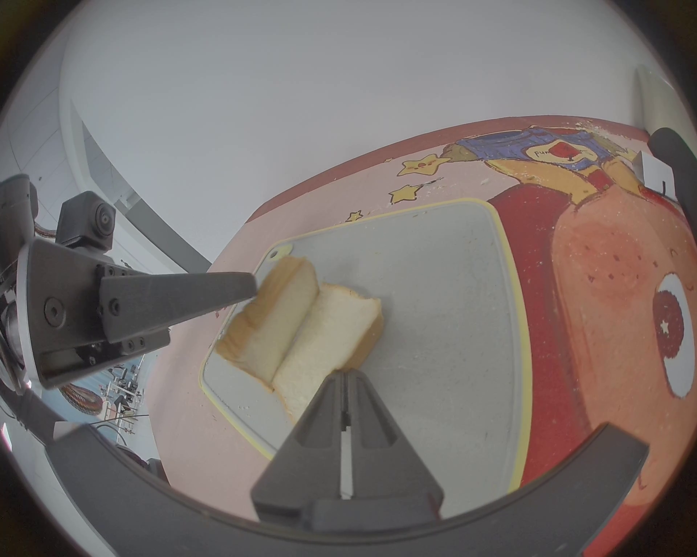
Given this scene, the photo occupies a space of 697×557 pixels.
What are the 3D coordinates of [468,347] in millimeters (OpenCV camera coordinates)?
(54, 31, 73)

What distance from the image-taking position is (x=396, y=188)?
19.5 centimetres

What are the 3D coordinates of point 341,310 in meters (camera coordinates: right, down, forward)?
(-0.004, 0.018, 0.106)

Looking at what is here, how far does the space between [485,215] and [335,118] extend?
0.356 m

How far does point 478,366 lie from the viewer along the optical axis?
66mm

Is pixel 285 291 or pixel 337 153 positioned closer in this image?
pixel 285 291

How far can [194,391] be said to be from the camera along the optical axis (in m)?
0.155

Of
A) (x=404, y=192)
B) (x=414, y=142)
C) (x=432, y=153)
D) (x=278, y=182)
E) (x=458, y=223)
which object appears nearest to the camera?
(x=458, y=223)

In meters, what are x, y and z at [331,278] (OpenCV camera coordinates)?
(-0.013, -0.001, 0.150)

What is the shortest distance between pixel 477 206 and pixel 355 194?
0.513 ft

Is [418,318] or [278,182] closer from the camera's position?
[418,318]

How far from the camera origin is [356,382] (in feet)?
0.255

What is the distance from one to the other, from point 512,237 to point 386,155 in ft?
0.902

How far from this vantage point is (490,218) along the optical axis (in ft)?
0.351

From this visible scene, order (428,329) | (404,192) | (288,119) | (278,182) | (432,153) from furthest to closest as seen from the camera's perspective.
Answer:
(278,182) > (288,119) > (432,153) > (404,192) > (428,329)

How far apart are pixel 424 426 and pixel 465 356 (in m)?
0.035

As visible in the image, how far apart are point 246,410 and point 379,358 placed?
10.5 centimetres

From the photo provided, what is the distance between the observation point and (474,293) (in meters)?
0.087

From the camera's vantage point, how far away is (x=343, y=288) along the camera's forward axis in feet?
0.383

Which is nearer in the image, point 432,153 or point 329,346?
point 329,346

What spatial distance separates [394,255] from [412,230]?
0.090ft

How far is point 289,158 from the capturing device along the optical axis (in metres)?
0.403

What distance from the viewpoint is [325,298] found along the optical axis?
11.7cm
